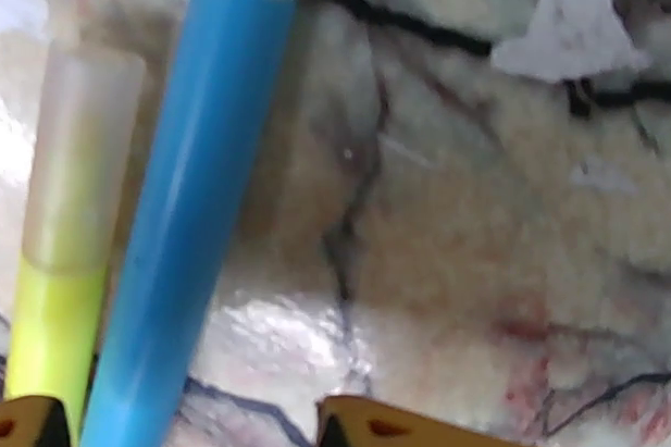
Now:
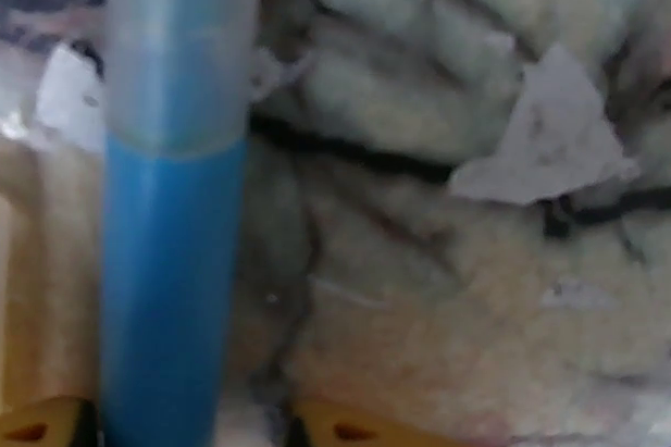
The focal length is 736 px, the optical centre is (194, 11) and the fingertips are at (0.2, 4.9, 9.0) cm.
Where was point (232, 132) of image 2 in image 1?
out of view
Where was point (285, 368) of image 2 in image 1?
[356, 227]
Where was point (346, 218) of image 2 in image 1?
[409, 83]
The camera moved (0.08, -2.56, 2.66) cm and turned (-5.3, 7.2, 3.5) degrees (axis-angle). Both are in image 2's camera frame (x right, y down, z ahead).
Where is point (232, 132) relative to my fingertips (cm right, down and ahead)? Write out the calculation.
Same point in image 1: out of view, so can't triangulate
Estimated depth ≈ 7.2 cm
Right of the camera = (x - centre x) * depth / focal length = (232 - 194) * 7.2 / 736 = 0.4 cm
Down from the camera = (y - centre y) * depth / focal length = (132 - 11) * 7.2 / 736 = 1.2 cm
Offset = (right, down, depth) - fingertips = (0.4, 1.2, 7.2) - (0.2, 4.9, 9.0) = (0.2, -3.7, -1.8) cm
Would the fingertips close on that exact spot? no
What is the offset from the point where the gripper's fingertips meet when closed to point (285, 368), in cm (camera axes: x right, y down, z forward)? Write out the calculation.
Same point in image 1: (356, 227)
Lens distortion: too large to triangulate
Estimated depth ≈ 9.0 cm
Right of the camera ≈ 1.2 cm
Down from the camera ≈ 4.8 cm
Offset = (right, down, depth) - fingertips = (1.2, 4.8, 9.0) - (0.2, 4.9, 9.0) = (1.0, -0.1, 0.0) cm
Would the fingertips close on that exact spot? yes
